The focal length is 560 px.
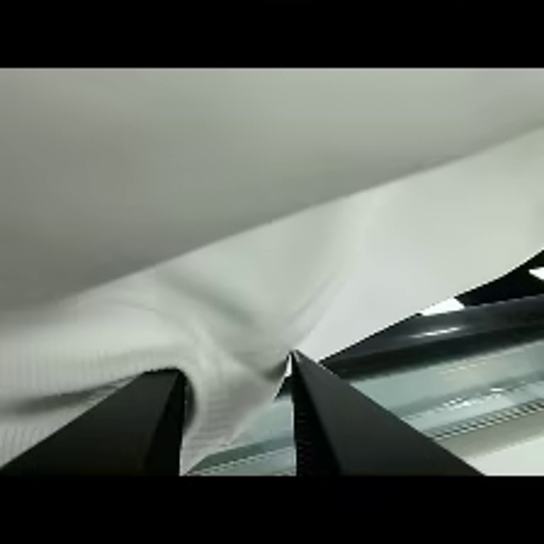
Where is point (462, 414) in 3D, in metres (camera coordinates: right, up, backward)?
(0.088, -0.043, -0.216)

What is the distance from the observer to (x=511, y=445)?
9.33 inches

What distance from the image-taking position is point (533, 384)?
0.23m

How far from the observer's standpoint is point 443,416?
0.21m

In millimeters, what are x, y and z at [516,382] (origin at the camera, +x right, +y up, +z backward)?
(111, -32, -221)

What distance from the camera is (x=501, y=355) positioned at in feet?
0.69

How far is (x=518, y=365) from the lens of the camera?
8.54 inches

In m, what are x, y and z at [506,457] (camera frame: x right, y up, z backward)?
(0.115, -0.066, -0.239)

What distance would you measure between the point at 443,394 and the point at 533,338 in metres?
0.04

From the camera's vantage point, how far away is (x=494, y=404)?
0.22 m

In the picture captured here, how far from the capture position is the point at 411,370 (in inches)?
7.66

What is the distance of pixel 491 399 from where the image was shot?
0.22m

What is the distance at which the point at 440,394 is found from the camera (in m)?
0.21
